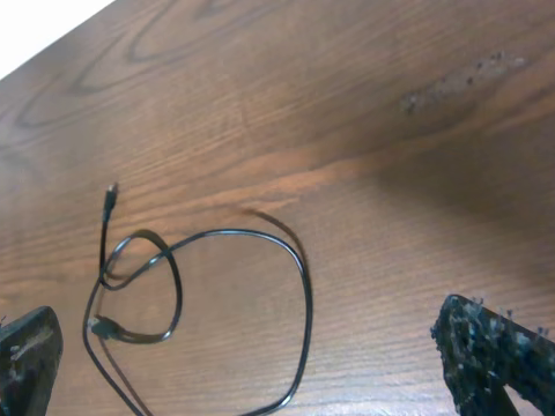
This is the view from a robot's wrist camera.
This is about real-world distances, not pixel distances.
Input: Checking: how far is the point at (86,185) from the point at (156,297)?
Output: Approximately 167 mm.
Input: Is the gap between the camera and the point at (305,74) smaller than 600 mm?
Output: yes
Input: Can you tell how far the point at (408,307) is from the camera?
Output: It's 265 mm away.
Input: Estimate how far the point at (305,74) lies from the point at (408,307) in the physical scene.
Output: Close to 211 mm.
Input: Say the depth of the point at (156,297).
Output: 338 mm.
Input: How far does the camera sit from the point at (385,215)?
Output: Somewhere near 285 mm.
